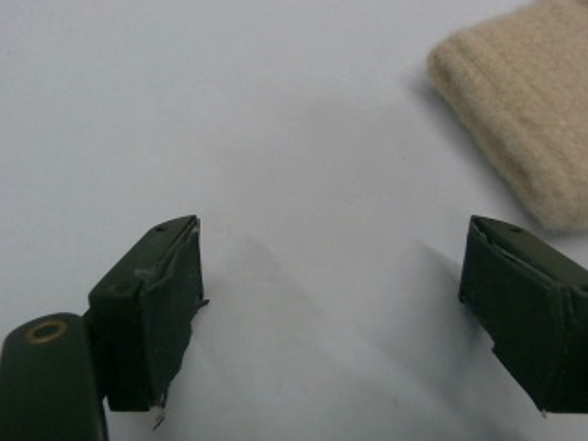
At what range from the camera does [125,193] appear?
0.125m

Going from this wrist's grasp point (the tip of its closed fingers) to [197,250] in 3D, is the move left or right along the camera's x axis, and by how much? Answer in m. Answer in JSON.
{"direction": "left", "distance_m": 0.032}

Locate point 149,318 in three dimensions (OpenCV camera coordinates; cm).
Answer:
(-2.4, 1.6, 6.5)

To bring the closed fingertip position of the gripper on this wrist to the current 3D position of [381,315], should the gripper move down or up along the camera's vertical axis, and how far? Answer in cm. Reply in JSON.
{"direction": "down", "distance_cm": 1.9}

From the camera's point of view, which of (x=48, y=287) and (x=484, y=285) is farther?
(x=48, y=287)

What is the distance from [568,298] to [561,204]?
5.2 centimetres

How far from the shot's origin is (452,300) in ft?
0.355

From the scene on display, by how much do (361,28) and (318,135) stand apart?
0.059 m

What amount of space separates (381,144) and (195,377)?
9.0 centimetres

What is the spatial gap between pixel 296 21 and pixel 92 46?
8.2 centimetres

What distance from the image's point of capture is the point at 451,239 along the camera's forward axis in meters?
0.116

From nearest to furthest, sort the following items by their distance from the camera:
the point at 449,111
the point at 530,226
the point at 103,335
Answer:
the point at 103,335 → the point at 530,226 → the point at 449,111

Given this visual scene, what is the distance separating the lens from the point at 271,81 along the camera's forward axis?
147mm

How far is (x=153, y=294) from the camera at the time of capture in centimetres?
6.6

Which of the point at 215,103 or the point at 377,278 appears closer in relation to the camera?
the point at 377,278

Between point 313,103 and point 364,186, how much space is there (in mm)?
38

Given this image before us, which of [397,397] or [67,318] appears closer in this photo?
[67,318]

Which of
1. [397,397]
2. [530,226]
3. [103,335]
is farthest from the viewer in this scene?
[530,226]

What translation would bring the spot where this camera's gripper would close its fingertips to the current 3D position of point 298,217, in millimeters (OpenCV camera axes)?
(-9, -7, 8)

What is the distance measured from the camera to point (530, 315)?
0.226ft

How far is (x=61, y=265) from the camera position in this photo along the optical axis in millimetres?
114

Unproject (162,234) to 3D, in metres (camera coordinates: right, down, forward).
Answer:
(-0.027, 0.003, 0.083)

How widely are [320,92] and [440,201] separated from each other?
2.27 inches

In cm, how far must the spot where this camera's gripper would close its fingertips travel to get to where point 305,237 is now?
0.8

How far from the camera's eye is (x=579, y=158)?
105mm

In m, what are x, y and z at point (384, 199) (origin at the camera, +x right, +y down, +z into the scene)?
(0.028, -0.007, 0.123)

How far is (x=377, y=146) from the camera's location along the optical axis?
0.132 m
